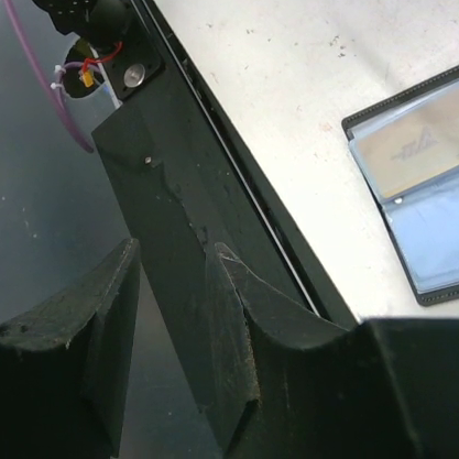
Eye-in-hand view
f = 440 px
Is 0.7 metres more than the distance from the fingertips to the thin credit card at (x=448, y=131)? Yes.
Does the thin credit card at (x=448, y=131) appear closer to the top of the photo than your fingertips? Yes.
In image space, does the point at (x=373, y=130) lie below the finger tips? No.
